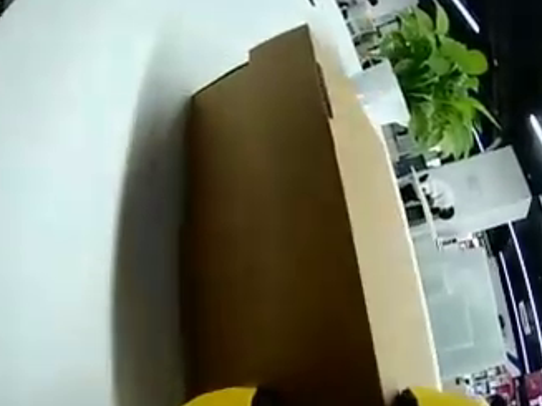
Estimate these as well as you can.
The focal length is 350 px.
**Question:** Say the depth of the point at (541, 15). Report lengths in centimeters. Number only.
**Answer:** 229.8

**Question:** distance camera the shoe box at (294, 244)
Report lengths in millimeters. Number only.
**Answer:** 131

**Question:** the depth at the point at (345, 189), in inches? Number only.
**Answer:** 5.1

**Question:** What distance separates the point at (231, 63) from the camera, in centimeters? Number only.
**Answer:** 31.4

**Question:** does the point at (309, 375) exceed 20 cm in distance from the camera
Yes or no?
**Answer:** no

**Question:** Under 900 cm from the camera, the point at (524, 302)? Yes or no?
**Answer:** yes

